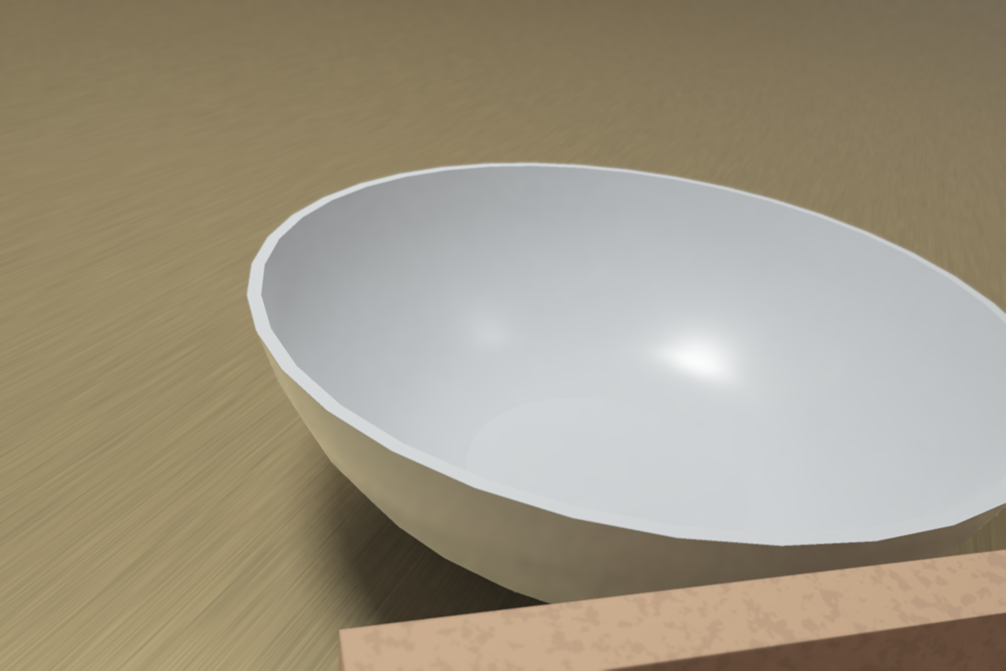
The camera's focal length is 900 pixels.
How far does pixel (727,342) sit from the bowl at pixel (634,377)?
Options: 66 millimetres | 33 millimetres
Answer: 33 millimetres
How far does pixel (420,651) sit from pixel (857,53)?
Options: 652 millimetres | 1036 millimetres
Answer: 1036 millimetres
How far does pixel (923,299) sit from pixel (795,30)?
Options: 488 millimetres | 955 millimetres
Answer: 955 millimetres
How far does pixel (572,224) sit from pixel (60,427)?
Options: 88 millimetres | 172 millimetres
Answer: 172 millimetres
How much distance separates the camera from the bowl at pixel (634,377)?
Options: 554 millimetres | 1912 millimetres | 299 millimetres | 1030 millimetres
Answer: 299 millimetres
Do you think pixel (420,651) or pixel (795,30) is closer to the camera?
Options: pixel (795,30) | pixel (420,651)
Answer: pixel (420,651)
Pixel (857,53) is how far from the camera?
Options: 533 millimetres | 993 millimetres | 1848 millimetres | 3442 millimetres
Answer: 993 millimetres
